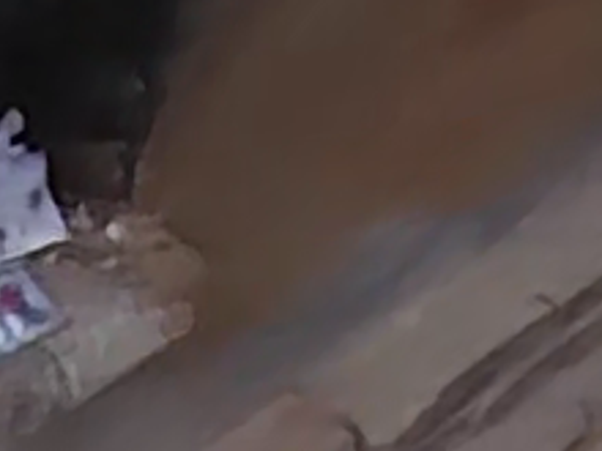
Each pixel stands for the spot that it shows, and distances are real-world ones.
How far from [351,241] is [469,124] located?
139mm

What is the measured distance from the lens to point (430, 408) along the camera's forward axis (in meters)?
1.34

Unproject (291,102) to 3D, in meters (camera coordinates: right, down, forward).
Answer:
(-0.007, -0.080, 1.093)

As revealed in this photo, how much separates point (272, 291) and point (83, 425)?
0.553 ft

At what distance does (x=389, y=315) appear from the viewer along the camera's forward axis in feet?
4.31

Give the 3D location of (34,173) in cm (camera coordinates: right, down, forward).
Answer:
(-16.1, -3.1, 100.3)

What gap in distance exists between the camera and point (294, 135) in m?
1.12

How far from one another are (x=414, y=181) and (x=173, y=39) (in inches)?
15.03

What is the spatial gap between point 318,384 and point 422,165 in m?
0.18

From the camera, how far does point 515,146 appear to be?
1.36 meters

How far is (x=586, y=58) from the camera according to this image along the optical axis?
137.7cm

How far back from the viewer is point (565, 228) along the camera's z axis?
1.44 meters

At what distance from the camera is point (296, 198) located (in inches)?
45.36

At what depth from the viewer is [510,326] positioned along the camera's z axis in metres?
1.40

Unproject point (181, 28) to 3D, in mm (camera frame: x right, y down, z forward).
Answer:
(-67, -111, 941)

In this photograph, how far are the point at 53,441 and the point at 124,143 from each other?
22.6 centimetres

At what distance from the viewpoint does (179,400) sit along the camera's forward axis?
45.90 inches
